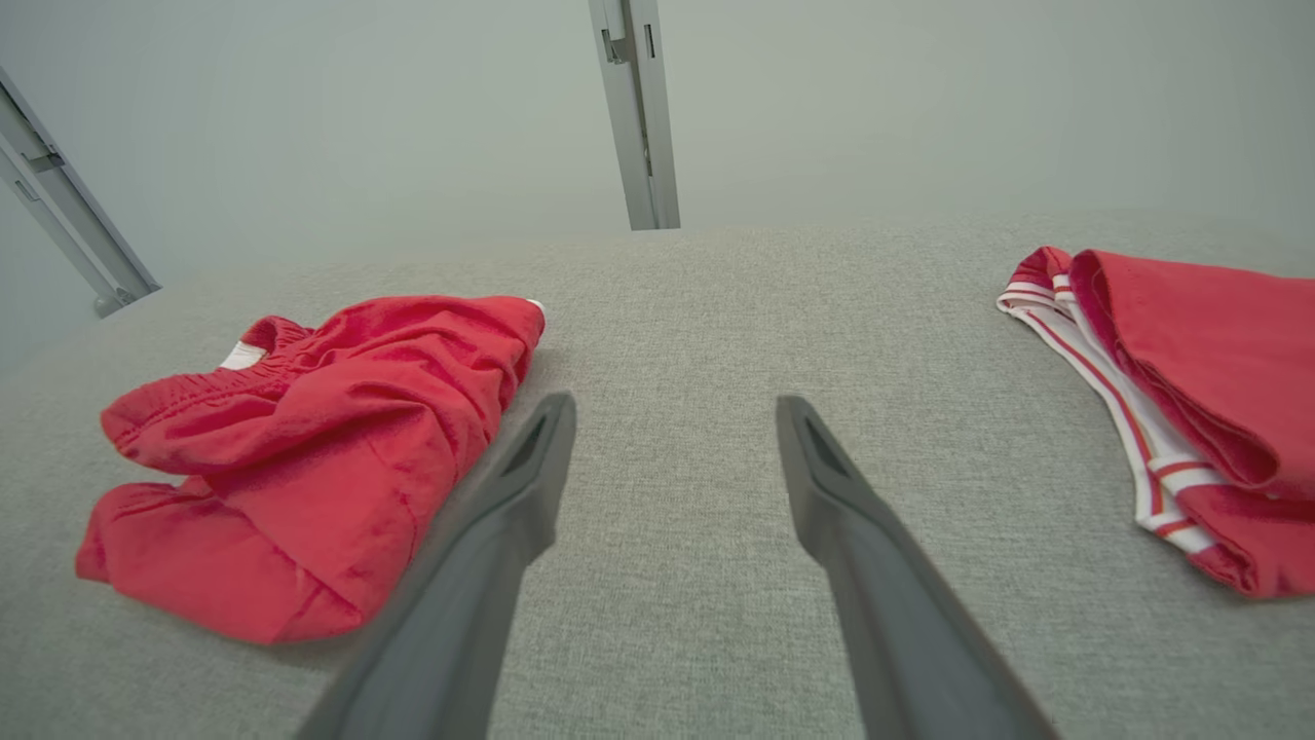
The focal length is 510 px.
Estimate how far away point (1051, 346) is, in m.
0.24
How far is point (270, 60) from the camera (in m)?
0.69
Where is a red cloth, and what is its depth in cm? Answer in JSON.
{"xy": [326, 440], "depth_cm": 19.4}
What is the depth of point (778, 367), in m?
0.25
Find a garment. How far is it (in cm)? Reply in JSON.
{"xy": [1179, 335], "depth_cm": 20.6}
